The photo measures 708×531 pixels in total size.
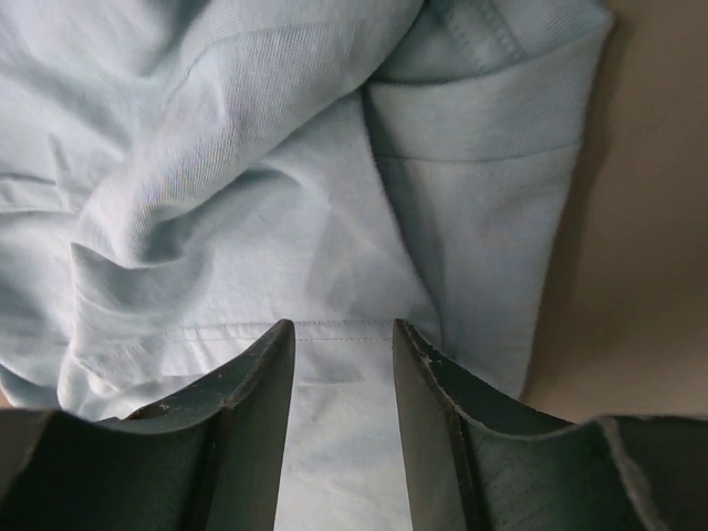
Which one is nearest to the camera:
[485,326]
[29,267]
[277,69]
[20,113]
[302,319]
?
[277,69]

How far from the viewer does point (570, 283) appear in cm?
12.2

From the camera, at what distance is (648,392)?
121 millimetres

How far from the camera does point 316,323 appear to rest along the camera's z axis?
16.8cm

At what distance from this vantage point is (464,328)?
0.139 meters

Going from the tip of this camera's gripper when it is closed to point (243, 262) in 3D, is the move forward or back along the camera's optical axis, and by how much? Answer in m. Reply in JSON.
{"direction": "forward", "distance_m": 0.028}

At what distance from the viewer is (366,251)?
146mm

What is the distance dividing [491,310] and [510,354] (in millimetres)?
16

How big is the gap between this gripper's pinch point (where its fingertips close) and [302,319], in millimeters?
28

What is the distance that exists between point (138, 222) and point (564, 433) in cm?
13.4

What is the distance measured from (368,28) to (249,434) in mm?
90

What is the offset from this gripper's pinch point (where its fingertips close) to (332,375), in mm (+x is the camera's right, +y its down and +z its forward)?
(-5, 23, 26)

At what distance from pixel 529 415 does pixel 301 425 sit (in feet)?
0.469

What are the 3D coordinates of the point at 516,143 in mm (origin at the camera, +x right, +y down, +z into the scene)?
(43, -33, 113)

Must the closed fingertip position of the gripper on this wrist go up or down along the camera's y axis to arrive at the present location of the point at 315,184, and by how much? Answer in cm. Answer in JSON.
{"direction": "up", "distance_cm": 4.8}

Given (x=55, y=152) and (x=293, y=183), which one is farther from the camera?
(x=55, y=152)

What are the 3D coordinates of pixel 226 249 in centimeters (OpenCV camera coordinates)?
(-5.3, -0.8, 17.9)

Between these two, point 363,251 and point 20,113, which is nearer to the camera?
point 363,251

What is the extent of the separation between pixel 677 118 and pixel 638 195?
1.8cm

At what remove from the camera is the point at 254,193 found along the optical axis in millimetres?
158

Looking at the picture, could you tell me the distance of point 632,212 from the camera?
10.9 cm

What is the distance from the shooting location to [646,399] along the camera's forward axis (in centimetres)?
12.2

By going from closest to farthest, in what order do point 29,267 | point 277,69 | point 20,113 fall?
point 277,69 → point 20,113 → point 29,267

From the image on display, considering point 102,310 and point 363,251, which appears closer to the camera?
point 363,251

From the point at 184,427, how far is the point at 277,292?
113 millimetres

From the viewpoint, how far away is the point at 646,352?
118 mm

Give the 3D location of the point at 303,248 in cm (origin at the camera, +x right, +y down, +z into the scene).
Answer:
(-1.8, -0.8, 15.9)
